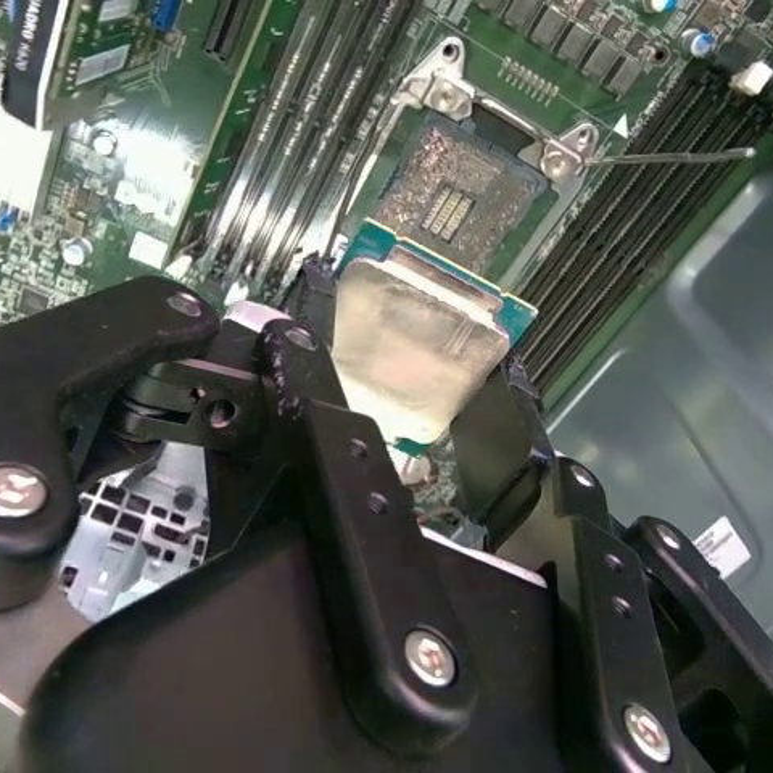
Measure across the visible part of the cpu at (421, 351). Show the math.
Actual size ≈ 4.0 cm
Edges: (335, 300), (481, 386)
Size in pixels = sqrt((481 - 335)^2 + (386 - 300)^2) = 169 px
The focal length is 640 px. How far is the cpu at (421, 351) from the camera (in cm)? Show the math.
Depth = focal length * actual size / size in pixels = 640 * 4.0 / 169 = 15.1 cm
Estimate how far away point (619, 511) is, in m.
0.23
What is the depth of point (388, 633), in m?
0.06
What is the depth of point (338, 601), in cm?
6.7
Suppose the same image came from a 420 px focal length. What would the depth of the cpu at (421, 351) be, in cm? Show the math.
Depth = focal length * actual size / size in pixels = 420 * 4.0 / 169 = 9.9 cm
